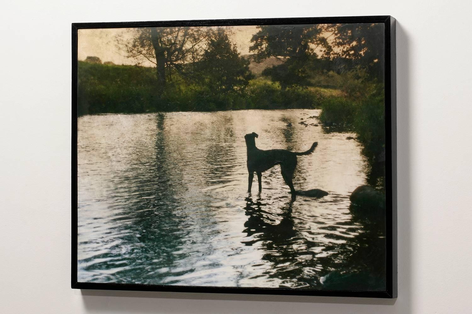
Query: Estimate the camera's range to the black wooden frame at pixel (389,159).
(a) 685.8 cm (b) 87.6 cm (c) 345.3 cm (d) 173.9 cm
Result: b
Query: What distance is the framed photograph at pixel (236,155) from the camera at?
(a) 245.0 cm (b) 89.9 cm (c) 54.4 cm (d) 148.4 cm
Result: b
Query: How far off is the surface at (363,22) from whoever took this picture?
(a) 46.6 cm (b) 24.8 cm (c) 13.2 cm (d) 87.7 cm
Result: d
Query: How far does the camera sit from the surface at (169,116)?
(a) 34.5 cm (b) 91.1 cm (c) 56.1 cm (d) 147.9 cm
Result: b
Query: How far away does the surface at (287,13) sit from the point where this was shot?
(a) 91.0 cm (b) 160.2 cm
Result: a
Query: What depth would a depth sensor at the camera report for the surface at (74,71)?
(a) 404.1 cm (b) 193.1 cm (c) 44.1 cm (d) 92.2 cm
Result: d
